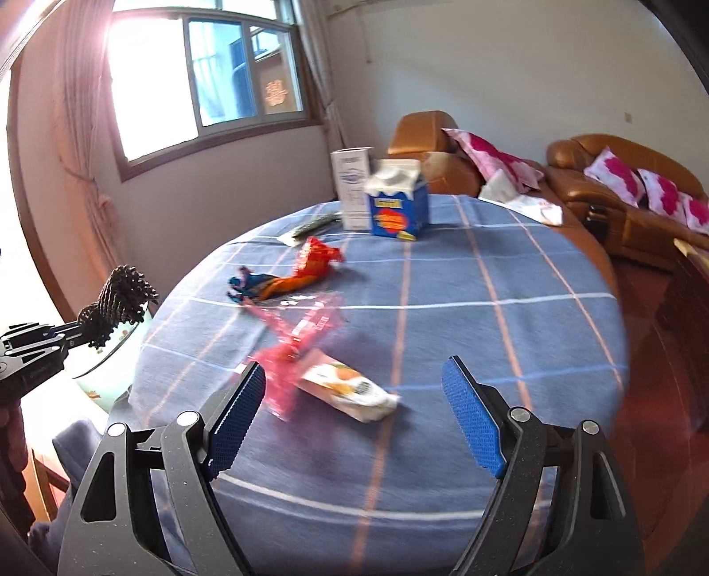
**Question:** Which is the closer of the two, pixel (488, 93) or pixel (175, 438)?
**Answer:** pixel (175, 438)

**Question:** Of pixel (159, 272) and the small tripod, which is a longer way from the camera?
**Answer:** Not in this picture

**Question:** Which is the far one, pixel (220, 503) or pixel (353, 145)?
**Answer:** pixel (353, 145)

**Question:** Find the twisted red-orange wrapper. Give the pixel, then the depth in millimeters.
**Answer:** (306, 270), 311 mm

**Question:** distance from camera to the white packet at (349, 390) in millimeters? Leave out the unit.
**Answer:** 158

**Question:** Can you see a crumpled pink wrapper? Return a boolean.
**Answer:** True

